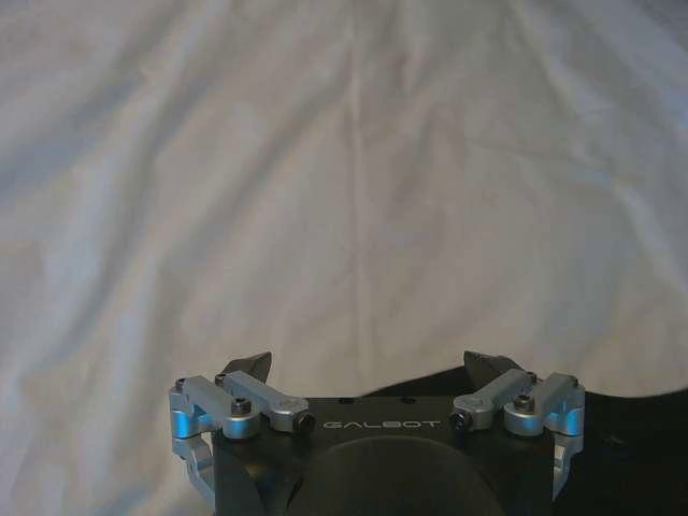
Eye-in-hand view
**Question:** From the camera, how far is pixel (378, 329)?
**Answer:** 0.314 m

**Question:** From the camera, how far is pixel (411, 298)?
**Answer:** 0.339 m

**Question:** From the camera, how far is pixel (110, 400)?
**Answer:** 0.233 m

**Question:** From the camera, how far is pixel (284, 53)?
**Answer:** 0.488 m

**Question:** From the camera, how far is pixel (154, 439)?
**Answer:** 0.228 m

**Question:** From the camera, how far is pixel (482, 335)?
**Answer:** 0.339 m

